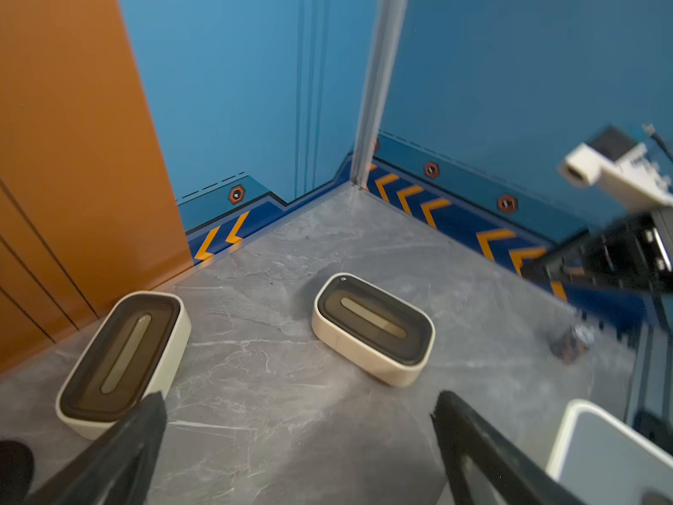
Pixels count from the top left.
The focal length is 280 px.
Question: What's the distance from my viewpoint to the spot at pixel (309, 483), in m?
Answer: I'd say 0.382 m.

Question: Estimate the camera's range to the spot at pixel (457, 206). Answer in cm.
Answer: Depth: 80.9 cm.

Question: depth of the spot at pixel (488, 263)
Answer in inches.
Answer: About 29.1 in from the camera.

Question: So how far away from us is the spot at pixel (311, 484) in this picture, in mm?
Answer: About 382 mm.

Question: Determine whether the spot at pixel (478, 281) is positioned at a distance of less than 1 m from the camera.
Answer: Yes.

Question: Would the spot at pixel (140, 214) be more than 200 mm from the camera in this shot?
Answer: Yes.

